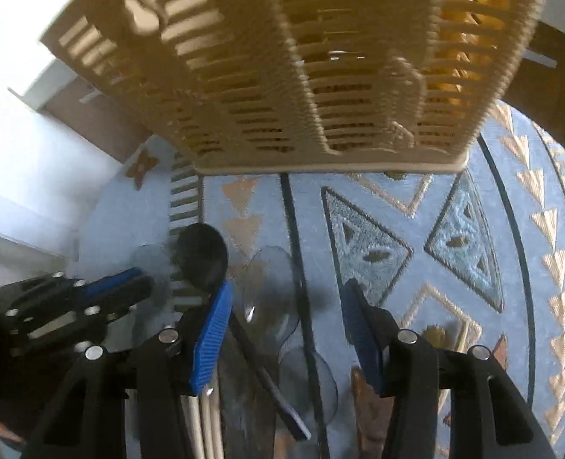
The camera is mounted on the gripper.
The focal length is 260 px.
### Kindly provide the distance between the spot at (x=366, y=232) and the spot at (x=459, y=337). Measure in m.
The distance is about 0.079 m.

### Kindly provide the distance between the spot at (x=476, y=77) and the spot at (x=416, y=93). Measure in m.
The distance is about 0.025 m.

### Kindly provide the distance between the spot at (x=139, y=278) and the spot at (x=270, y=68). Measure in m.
The distance is about 0.148 m.

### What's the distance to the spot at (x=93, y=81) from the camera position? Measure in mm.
81 mm, roughly.

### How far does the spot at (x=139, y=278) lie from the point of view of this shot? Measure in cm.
I'd estimate 15.5 cm.

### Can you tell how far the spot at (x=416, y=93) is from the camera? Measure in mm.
Depth: 78 mm.

